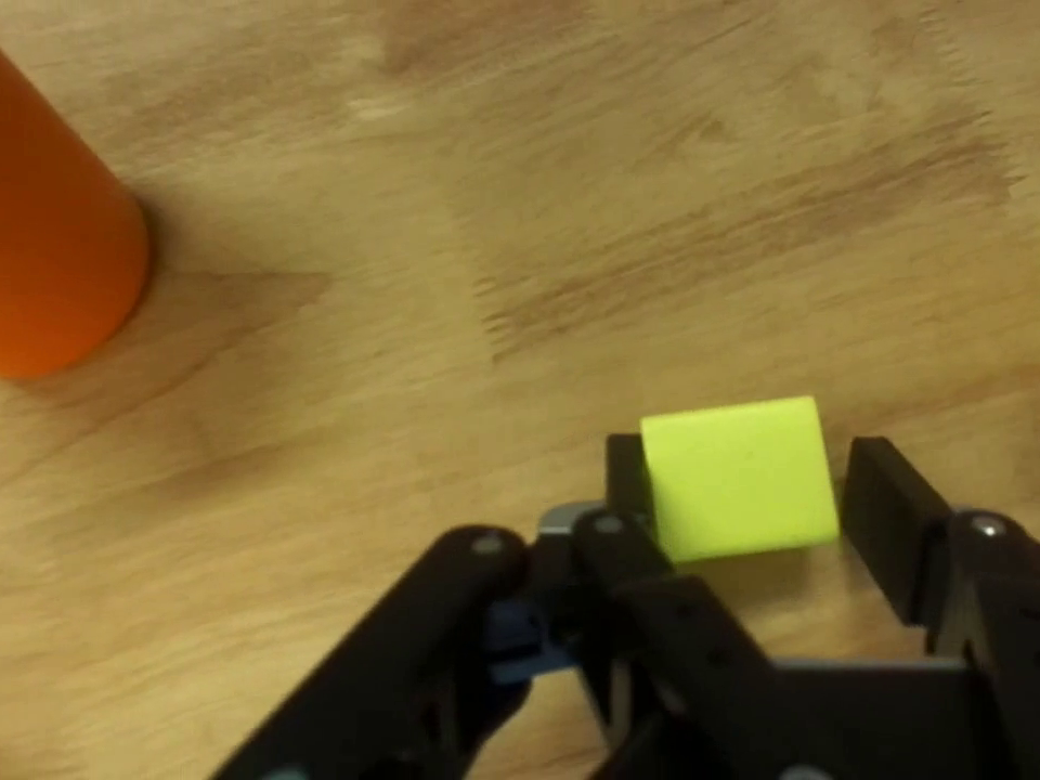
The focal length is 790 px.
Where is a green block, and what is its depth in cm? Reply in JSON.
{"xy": [737, 456], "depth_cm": 15.1}
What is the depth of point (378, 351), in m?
0.19
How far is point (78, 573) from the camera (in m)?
0.18
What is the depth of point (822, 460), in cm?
15.2
